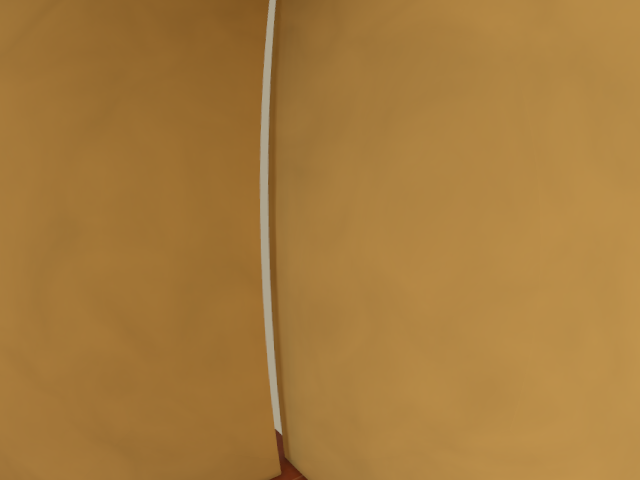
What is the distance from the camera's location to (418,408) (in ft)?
2.183

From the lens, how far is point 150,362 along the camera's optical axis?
0.853 metres

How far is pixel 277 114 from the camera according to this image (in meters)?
1.200

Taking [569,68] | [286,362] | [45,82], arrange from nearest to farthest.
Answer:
[569,68] < [45,82] < [286,362]

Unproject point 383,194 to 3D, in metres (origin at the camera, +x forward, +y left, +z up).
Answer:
(0.755, -0.175, 0.126)

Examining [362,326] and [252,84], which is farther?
[252,84]

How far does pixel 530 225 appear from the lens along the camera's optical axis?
450 millimetres

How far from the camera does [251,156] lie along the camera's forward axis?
109.7 centimetres

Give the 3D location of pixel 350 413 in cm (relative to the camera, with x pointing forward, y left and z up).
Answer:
(89.3, -11.2, -63.8)

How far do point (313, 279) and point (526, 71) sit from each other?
927mm

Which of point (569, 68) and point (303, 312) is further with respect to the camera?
point (303, 312)

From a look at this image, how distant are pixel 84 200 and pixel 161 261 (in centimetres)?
36.1

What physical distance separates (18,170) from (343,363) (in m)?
1.342

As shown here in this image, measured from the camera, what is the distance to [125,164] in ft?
2.596

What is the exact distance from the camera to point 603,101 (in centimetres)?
28.5

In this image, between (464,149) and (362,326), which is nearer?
(464,149)

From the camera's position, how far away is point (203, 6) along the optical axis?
87.8 cm

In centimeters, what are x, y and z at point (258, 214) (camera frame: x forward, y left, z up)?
(113.0, 25.2, 10.5)

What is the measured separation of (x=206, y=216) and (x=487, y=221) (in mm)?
915

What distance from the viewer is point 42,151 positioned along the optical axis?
58.4cm

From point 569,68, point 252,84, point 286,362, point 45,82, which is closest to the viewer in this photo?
point 569,68

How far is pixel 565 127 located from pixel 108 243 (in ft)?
4.209

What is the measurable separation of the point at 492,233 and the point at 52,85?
4.687 feet
